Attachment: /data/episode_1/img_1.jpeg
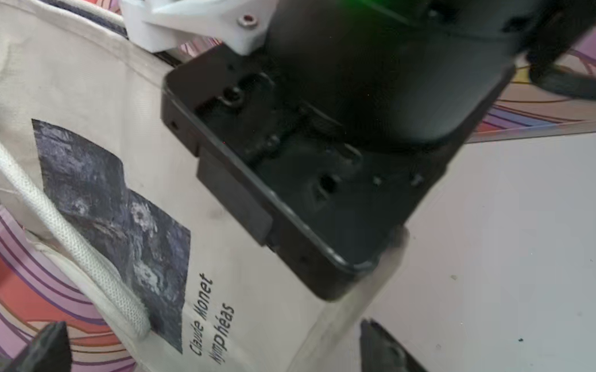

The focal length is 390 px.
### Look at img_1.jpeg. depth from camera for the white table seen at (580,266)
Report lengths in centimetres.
46.1cm.

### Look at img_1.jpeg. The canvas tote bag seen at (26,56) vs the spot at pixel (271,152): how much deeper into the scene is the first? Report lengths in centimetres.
9.4cm.

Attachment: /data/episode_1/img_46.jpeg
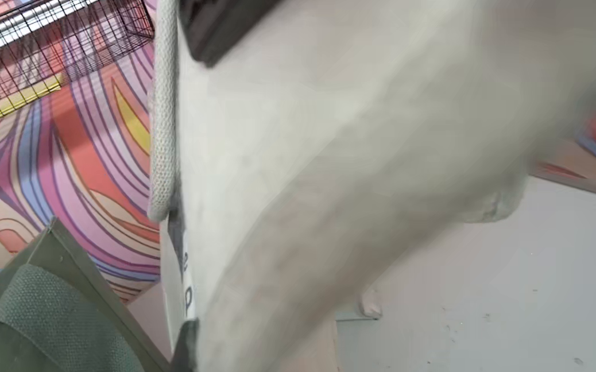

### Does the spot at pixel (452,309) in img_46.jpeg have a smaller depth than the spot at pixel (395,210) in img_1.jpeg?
No.

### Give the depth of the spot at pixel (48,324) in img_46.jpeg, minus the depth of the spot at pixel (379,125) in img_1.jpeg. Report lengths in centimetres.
12.2cm.

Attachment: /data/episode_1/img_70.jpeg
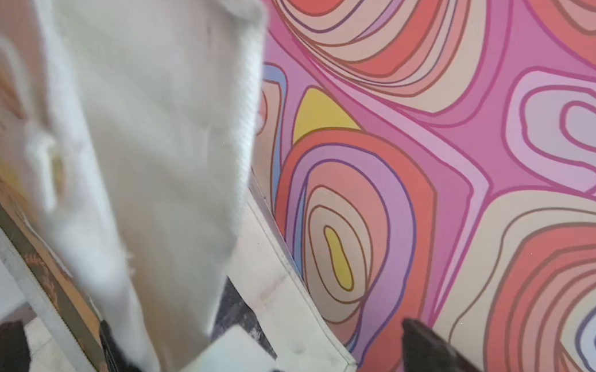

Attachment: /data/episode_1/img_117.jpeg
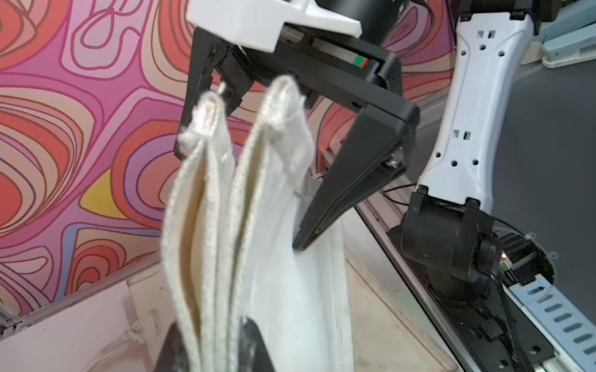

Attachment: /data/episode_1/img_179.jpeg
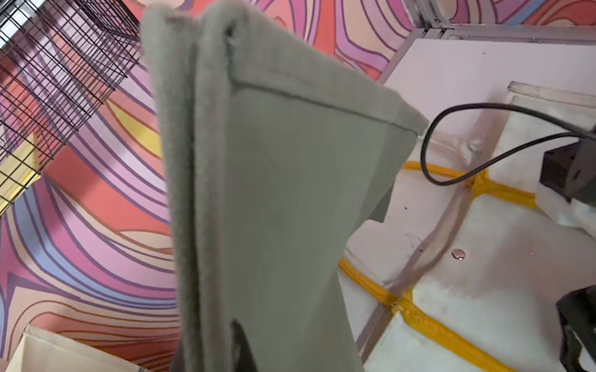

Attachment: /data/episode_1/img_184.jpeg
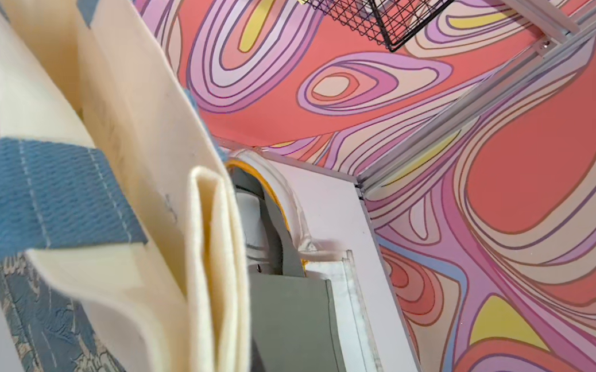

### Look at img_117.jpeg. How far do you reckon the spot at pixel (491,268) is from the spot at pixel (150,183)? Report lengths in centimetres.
51.2cm.

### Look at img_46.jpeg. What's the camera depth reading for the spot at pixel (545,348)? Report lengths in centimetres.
44.2cm.

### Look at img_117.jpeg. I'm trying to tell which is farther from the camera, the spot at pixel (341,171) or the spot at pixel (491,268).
The spot at pixel (491,268).

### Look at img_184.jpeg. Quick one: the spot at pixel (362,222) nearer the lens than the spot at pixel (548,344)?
No.

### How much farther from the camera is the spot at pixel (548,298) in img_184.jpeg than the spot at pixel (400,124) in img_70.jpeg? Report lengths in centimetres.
17.8cm.

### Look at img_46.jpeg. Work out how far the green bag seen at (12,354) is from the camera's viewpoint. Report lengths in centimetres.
20.0cm.

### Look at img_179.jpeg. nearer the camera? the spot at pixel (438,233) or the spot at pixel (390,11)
The spot at pixel (438,233).

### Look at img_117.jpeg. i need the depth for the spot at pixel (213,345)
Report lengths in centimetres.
8.2cm.

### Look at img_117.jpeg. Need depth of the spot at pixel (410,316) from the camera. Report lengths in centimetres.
52.6cm.

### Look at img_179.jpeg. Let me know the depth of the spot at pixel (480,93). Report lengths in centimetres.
57.0cm.

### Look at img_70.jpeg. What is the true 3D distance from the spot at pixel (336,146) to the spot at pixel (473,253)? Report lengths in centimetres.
20.5cm.

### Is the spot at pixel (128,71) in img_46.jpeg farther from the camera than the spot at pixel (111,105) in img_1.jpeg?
Yes.

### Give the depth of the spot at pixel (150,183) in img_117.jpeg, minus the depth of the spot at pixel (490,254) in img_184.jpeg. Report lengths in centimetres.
-11.3cm.

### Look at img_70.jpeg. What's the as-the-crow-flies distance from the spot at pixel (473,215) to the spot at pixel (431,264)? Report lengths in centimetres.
8.5cm.

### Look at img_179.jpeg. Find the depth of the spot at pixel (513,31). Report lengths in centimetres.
62.7cm.

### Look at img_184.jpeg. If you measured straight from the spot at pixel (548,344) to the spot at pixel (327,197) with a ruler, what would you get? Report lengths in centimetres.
38.9cm.

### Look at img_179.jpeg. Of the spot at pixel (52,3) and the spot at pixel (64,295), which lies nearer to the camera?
The spot at pixel (52,3).

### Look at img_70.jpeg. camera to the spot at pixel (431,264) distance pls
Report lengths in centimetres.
56.9cm.

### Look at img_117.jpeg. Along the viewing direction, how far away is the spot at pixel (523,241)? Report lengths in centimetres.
57.4cm.

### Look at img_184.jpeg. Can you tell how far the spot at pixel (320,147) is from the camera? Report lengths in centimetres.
86.9cm.

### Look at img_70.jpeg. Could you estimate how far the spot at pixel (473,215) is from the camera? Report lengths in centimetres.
52.4cm.

